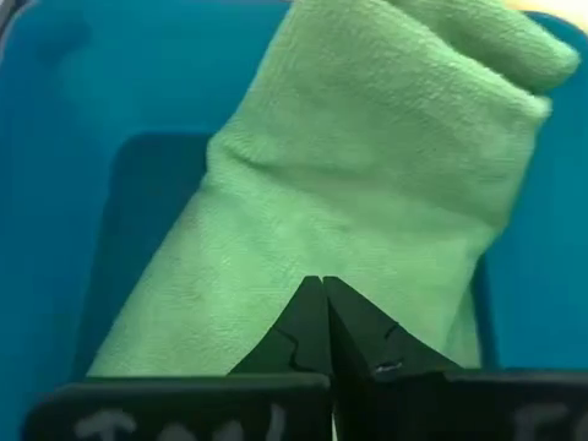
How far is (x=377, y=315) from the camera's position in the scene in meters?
0.080

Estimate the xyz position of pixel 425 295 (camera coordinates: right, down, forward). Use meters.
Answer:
(0.052, 0.030, 0.159)

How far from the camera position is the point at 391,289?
15.8cm

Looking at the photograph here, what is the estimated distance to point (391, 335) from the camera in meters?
0.072

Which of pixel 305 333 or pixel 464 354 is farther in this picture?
pixel 464 354

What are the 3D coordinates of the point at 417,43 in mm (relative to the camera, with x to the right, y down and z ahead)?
(40, -58, 131)

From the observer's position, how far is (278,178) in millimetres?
166

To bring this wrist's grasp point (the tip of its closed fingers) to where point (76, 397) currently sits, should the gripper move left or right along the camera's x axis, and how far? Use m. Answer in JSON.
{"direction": "left", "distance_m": 0.026}

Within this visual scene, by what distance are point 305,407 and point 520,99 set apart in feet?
0.466

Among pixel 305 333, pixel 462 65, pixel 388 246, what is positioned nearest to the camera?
pixel 305 333

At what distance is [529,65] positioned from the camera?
0.139 meters

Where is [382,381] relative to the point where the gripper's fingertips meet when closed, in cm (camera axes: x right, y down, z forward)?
(0.6, 0.5, -5.0)

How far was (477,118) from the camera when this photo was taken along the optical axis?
5.50 inches

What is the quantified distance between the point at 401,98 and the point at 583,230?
0.251 feet

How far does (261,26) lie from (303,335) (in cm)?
12.9

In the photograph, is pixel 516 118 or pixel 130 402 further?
pixel 516 118

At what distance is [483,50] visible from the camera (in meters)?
0.139

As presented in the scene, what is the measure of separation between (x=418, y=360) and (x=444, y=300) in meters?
0.106

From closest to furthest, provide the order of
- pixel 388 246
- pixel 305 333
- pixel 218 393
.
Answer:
pixel 218 393 < pixel 305 333 < pixel 388 246

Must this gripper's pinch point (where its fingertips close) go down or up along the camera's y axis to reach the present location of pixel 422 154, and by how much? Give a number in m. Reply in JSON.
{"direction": "up", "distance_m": 0.044}

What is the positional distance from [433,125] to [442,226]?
0.043 m

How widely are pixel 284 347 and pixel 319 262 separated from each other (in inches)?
3.69

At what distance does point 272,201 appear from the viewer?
165 millimetres

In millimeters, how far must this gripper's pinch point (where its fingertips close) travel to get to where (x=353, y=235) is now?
59

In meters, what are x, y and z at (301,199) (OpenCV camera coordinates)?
(0.003, -0.009, 0.166)

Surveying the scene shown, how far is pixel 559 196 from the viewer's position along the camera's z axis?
148 mm
